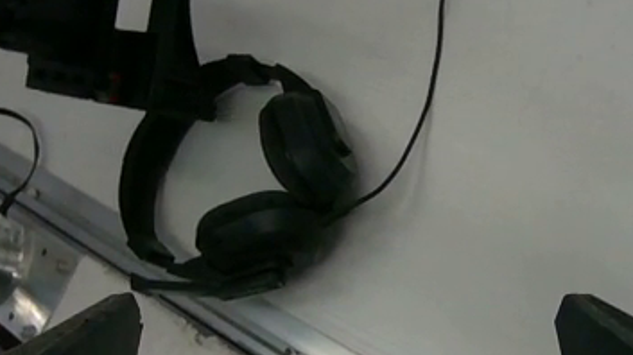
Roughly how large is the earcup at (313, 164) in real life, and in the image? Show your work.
Real span ≈ 8.1 cm
Edge pixels: (278, 95), (334, 205)
Span in the image = √((334 - 278)² + (205 - 95)²) = 123 px
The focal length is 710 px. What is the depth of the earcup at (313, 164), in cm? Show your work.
Distance from the camera = focal length × real span / span in the image = 710 × 8.1 / 123 = 46.8 cm
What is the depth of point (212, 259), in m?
0.452
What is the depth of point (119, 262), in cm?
55.9
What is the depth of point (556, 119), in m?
0.436
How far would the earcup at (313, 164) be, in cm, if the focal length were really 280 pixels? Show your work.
Distance from the camera = focal length × real span / span in the image = 280 × 8.1 / 123 = 18.4 cm
